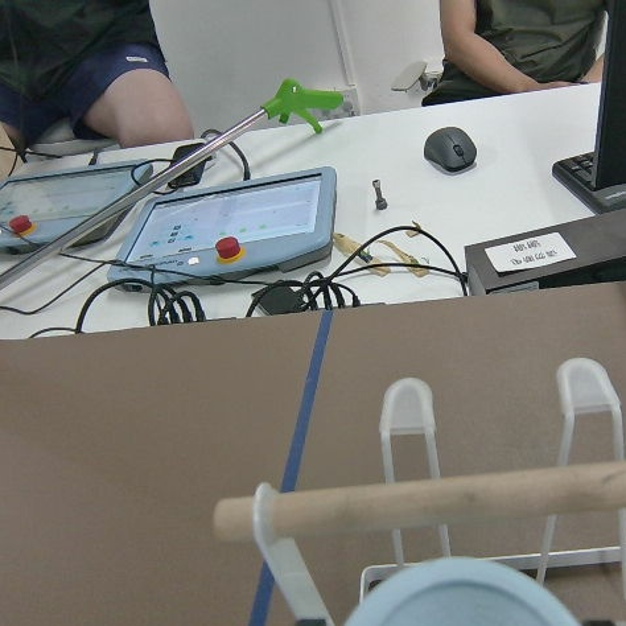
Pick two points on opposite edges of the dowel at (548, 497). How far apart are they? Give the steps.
True size: about 1.2 cm
Opposite edges: (546, 470), (550, 513)
Size in pixels = sqrt((550 - 546)^2 + (513 - 470)^2) = 43 px
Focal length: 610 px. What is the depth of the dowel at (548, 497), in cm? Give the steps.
Distance = focal length * true size / size in pixels = 610 * 1.2 / 43 = 17.0 cm
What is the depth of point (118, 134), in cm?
130.6
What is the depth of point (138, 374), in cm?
51.5
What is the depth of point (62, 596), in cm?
36.9
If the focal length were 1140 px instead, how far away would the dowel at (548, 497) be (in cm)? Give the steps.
Distance = focal length * true size / size in pixels = 1140 * 1.2 / 43 = 31.8 cm
